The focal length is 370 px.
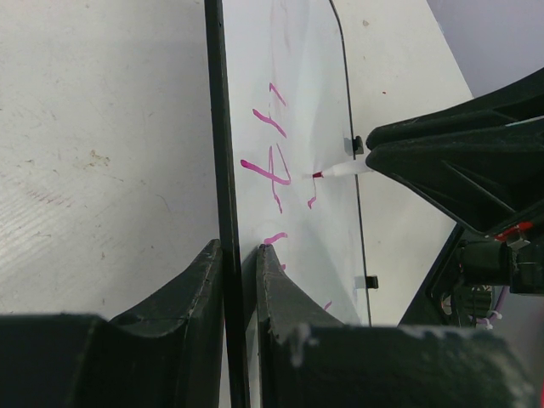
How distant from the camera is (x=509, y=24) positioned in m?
0.595

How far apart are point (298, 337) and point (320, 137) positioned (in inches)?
9.82

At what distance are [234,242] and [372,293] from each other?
342 mm

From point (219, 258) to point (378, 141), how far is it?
0.133 metres

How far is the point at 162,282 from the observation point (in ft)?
0.971

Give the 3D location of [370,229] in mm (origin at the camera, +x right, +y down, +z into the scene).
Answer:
(117, 30, 448)

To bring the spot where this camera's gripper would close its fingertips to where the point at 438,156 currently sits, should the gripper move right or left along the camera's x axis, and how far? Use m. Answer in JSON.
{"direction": "right", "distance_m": 0.099}

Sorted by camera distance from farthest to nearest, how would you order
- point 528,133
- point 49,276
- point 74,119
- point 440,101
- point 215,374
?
point 440,101 → point 74,119 → point 49,276 → point 528,133 → point 215,374

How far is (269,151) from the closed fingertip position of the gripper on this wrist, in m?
0.052

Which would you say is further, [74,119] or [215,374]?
[74,119]

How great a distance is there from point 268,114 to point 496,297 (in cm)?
58.9

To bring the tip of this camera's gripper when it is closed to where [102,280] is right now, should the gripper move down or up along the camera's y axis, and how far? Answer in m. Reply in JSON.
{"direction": "down", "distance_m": 0.039}

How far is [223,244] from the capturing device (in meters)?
0.132

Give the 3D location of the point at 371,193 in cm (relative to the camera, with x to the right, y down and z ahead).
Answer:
(12.0, -1.3, 45.5)

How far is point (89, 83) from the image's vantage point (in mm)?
283

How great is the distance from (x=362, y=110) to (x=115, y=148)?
12.24 inches

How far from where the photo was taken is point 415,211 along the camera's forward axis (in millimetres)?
507

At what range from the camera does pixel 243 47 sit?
6.18 inches

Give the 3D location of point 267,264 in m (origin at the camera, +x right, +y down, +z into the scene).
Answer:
(-0.002, 0.019, 0.114)

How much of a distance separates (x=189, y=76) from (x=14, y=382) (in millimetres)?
339

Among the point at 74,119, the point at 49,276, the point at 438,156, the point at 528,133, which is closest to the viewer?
the point at 528,133

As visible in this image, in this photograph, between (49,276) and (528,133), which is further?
(49,276)

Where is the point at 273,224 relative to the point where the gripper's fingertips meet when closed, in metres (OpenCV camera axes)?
(0.013, -0.009, 0.019)

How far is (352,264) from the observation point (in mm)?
344

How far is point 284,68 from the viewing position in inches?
8.19

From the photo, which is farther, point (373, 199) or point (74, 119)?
point (373, 199)

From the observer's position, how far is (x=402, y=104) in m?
0.525
